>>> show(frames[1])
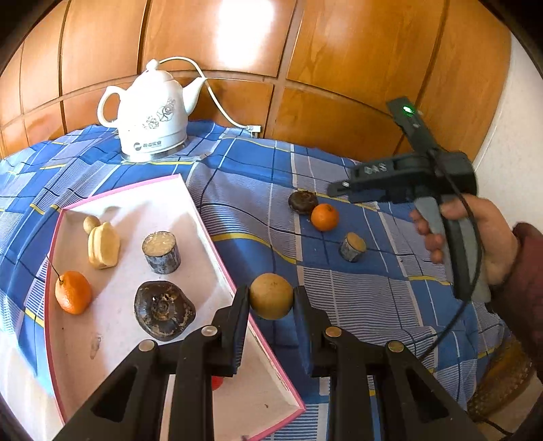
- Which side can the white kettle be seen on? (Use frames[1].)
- Left.
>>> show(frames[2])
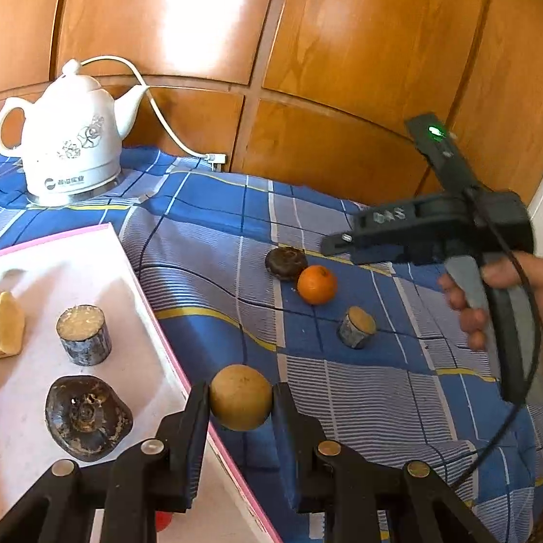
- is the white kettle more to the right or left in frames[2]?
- Left.
